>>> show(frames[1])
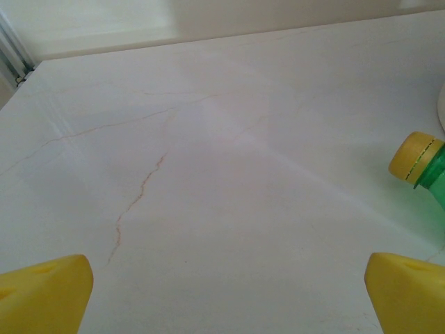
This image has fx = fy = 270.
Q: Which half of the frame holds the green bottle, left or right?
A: right
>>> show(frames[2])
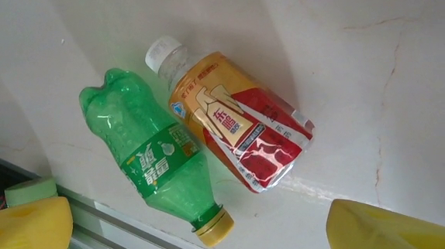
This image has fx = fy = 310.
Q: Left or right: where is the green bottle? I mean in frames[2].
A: left
